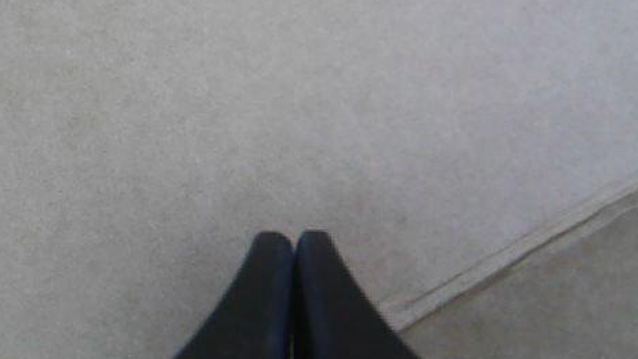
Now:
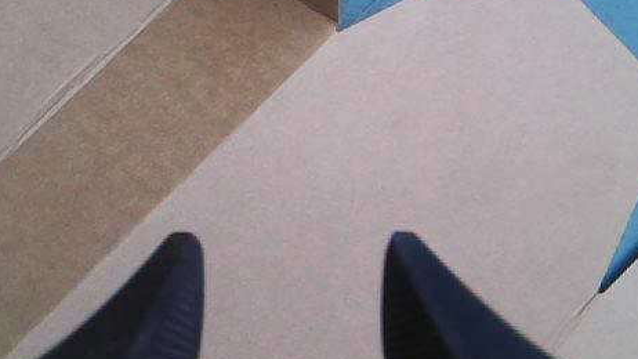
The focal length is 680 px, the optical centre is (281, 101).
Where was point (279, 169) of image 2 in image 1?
out of view
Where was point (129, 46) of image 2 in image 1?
[460, 305]
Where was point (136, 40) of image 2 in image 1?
[481, 296]
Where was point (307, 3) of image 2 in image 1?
out of view
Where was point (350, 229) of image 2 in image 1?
out of view
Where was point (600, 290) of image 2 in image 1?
out of view
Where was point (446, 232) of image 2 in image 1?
out of view
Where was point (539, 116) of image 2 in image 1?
out of view
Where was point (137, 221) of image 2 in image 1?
out of view
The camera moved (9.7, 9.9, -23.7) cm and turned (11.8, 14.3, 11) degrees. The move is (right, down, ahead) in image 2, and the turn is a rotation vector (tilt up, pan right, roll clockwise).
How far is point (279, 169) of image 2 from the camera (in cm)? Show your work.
In image 1: out of view, so can't triangulate
Estimated depth: about 33.0 cm
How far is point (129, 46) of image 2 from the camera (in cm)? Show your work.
In image 1: (460, 305)
Lens distortion: small
Without the rotation = (460, 305) rotated by (-11.8, -14.3, -11) degrees = (344, 433)
Parallax in y = 433 - 46 = 387 px
Pixels from centre = 433 - 101 = 332 px
Depth = (focal length * move down - pixels from centre * move ahead) / parallax = (680 * 9.9 - 332 * (-23.7)) / 387 = (6732 - (-7868.4)) / 387 = 14600.4 / 387 = 37.7 cm
